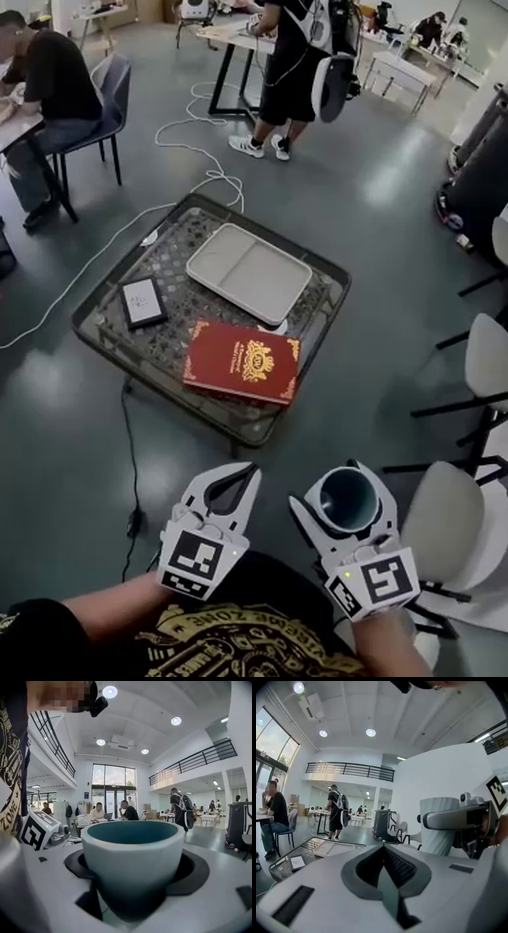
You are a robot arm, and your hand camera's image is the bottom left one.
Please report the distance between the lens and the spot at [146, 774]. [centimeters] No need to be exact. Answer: 623 cm.
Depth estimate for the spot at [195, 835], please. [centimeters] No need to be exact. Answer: 187 cm.
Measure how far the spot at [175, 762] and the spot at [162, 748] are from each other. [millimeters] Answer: 1454 mm.
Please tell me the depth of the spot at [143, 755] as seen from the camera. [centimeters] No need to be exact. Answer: 530 cm.
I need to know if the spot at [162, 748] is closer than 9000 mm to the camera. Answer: Yep.
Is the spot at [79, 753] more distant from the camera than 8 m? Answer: Nope.
